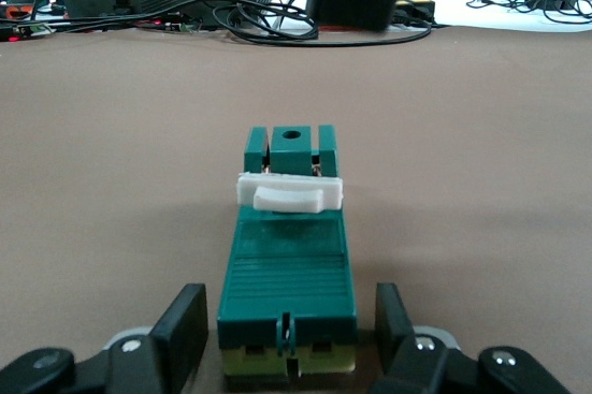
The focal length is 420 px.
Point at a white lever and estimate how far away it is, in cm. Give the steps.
Position in the image: (291, 194)
Edge pixels: (237, 190), (341, 197)
Span in the image = √((341 - 237)² + (197 - 190)²) = 104 px
Actual span ≈ 3.8 cm
Depth = focal length · actual span / span in the image = 420 · 3.8 / 104 = 15.3 cm
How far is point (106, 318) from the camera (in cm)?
16.2
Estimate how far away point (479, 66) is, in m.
0.45
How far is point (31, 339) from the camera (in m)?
0.15
